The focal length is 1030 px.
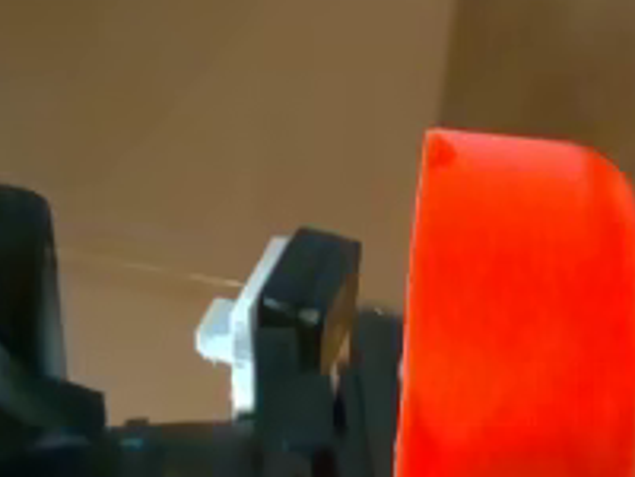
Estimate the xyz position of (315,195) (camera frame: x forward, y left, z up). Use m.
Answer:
(1.028, 0.000, 0.042)

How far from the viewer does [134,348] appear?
0.979m

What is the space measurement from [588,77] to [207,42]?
1.490ft

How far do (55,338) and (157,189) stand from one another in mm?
729

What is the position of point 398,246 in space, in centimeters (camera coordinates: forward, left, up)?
(103.4, -8.3, -0.8)

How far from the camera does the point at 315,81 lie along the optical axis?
1.046m

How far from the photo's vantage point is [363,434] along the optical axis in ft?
0.899

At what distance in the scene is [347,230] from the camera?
1.026 meters

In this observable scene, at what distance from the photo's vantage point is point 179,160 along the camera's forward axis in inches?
39.82

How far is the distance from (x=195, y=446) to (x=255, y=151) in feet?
2.433

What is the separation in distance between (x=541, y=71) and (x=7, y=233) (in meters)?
0.593

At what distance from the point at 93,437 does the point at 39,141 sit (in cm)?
73.5

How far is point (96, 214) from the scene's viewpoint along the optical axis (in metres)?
0.991

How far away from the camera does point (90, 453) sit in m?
0.296

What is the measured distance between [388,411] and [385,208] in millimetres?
769

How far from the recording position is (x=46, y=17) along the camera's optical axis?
1012 millimetres

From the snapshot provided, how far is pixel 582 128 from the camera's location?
2.267 ft

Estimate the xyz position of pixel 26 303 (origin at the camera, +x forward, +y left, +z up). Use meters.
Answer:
(0.270, 0.073, -0.017)
